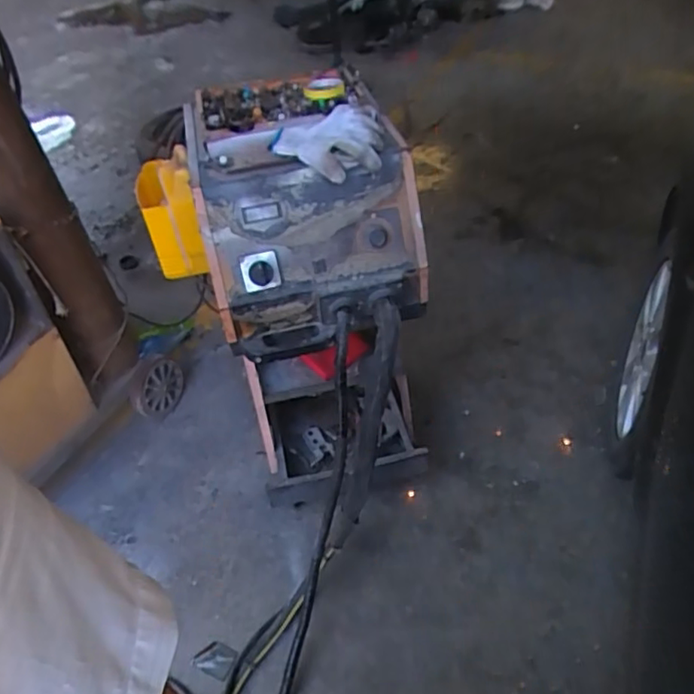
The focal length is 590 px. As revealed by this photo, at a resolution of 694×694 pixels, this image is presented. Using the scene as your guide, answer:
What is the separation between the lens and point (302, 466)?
147.8 centimetres

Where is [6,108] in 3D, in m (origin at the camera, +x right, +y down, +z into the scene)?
(-0.658, -0.462, 1.147)

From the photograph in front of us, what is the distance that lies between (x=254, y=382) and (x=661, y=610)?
976mm

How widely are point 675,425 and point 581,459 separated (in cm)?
32.5

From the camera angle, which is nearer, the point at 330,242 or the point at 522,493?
the point at 330,242

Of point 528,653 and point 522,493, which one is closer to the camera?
point 528,653

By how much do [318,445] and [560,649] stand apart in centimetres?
68.4

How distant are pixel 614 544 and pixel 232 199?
1.119 meters

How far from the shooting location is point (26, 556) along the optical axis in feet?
0.774

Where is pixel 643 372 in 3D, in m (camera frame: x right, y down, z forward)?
(0.687, 0.059, 1.377)

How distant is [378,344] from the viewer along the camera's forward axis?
1061 mm

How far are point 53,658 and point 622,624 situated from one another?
1.281 meters

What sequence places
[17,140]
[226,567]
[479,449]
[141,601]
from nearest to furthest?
[141,601] < [17,140] < [226,567] < [479,449]

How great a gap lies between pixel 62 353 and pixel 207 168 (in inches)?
28.30

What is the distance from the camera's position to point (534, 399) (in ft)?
5.494

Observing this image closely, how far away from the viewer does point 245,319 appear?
1036mm

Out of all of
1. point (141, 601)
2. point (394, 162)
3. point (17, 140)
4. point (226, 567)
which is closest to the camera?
point (141, 601)

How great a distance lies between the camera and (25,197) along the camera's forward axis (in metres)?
1.273

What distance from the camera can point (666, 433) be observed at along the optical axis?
4.002 ft

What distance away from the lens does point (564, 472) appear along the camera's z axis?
58.74 inches

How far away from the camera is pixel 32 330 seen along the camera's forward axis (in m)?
1.386

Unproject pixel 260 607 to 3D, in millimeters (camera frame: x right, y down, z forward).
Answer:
(-194, 581, 1322)

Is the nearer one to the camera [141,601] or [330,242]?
[141,601]
